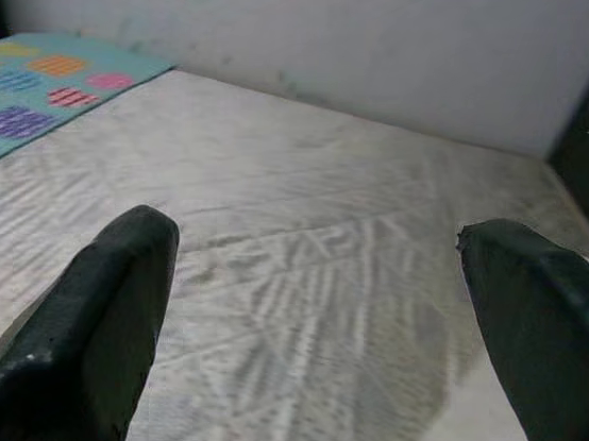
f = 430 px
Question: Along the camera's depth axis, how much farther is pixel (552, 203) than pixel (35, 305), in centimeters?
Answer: About 100.6 cm

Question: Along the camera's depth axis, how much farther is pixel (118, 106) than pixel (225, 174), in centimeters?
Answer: About 16.9 cm

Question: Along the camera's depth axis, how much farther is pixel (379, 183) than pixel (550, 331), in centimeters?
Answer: About 92.2 cm

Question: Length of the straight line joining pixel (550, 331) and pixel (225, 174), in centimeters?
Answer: About 85.9 cm

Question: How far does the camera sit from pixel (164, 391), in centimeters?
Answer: About 49.7 cm

